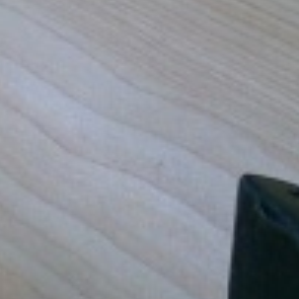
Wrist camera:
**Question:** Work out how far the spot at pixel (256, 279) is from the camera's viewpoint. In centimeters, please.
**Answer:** ~9.5 cm

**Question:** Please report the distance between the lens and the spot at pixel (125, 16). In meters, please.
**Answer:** ~0.198 m

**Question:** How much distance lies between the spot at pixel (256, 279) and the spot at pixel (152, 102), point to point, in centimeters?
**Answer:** ~9.5 cm

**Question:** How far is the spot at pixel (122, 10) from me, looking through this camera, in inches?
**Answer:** ~7.9 in

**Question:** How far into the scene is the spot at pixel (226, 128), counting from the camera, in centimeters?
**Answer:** ~17.9 cm

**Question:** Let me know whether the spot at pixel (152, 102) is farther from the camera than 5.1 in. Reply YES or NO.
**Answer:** YES

